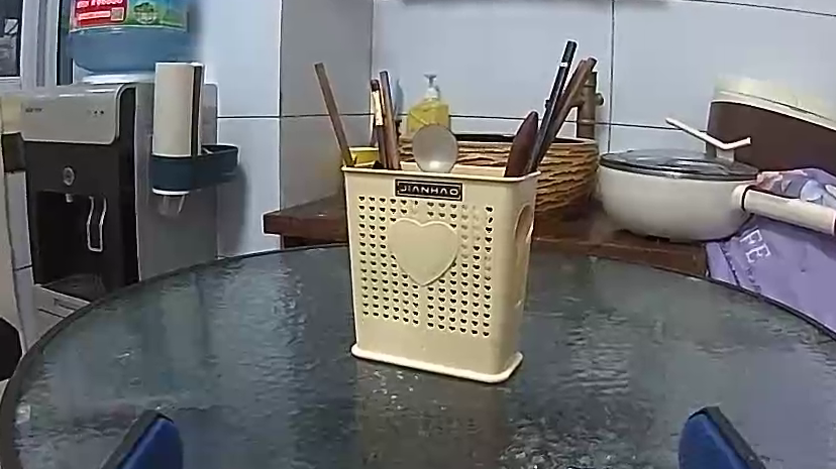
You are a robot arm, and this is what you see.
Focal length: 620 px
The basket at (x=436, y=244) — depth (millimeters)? Its depth is about 459 mm.
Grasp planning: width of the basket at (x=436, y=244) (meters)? My estimate is 0.138 m.
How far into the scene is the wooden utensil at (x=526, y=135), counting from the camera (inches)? It's about 16.9 in away.
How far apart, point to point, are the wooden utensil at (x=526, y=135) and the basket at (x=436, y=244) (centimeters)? About 10.4 cm.
